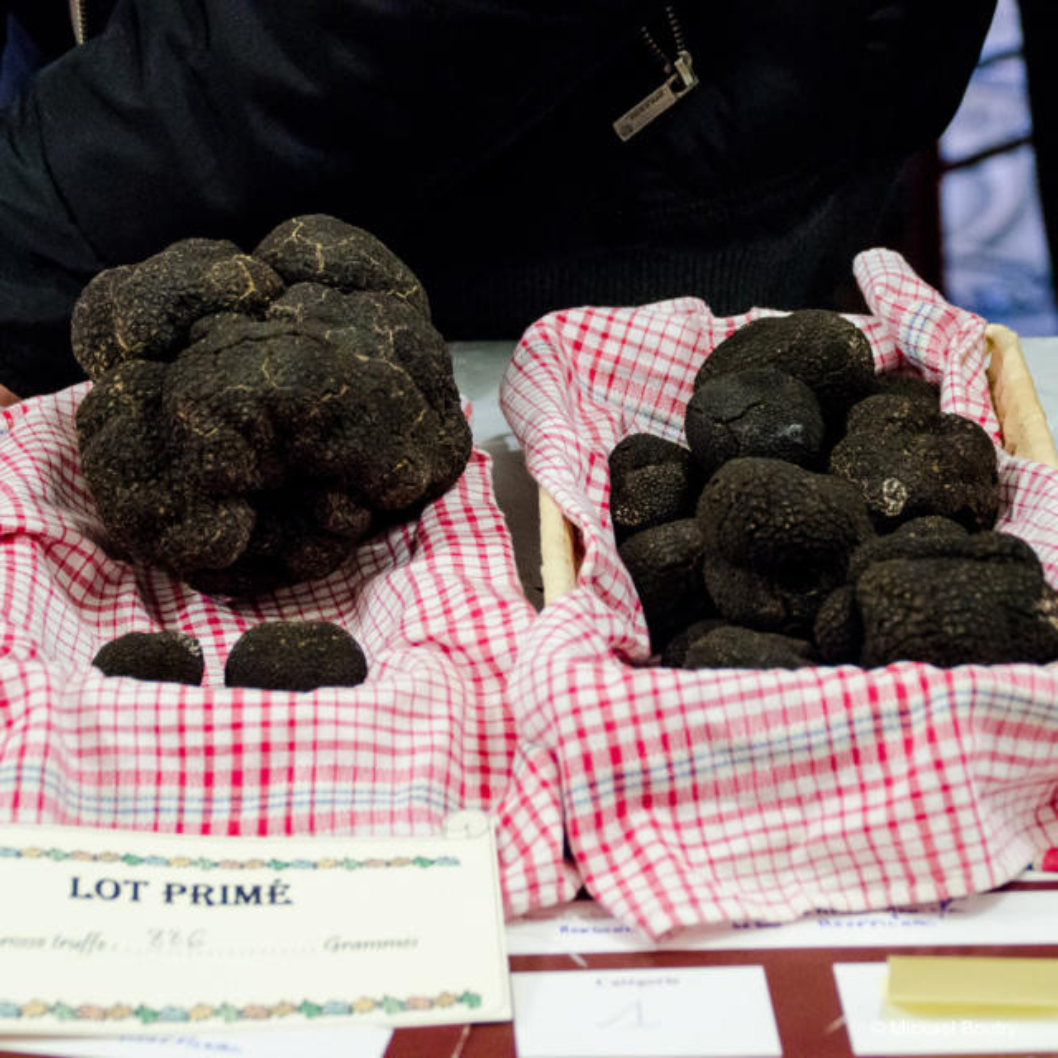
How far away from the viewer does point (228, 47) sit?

69.5 centimetres

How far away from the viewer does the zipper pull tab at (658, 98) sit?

76.8 centimetres

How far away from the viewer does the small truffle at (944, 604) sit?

55.5 centimetres

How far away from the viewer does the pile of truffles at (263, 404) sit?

61.7 centimetres

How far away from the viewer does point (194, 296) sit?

64.9 centimetres

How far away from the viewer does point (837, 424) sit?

68.1 centimetres

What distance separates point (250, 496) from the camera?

64.1 centimetres

